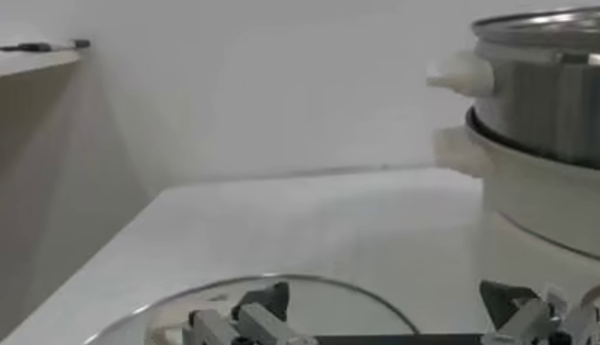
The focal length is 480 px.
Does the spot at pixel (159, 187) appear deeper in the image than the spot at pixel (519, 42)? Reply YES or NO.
YES
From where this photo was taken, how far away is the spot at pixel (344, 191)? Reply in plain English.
The depth is 66.4 centimeters.
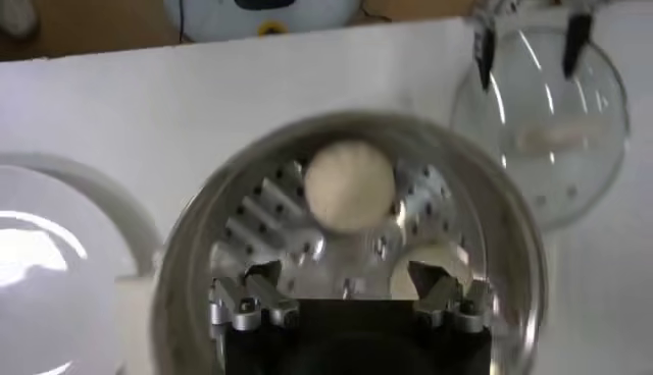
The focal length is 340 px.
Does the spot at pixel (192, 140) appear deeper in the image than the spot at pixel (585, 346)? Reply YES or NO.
NO
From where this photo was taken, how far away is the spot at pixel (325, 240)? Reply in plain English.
The depth is 30.6 centimeters.
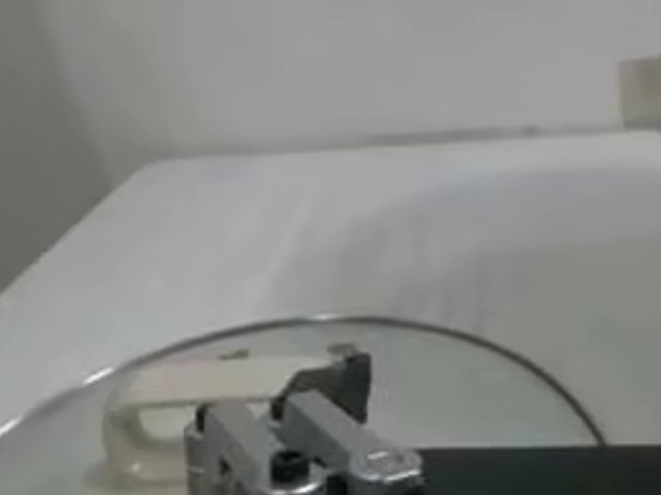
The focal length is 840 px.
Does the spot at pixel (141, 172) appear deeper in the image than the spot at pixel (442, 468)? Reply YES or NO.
YES
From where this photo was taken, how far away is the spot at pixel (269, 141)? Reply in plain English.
The depth is 77.0 centimeters.
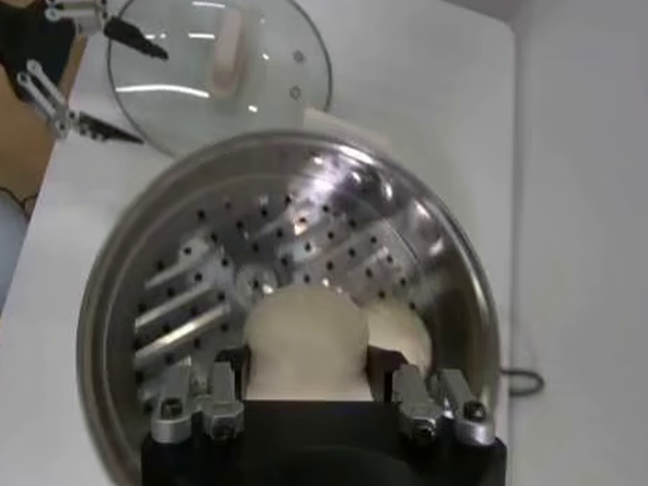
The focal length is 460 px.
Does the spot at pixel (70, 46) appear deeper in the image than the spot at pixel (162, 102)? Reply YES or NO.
NO
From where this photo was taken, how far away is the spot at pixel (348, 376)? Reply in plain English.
The depth is 22.2 centimeters.
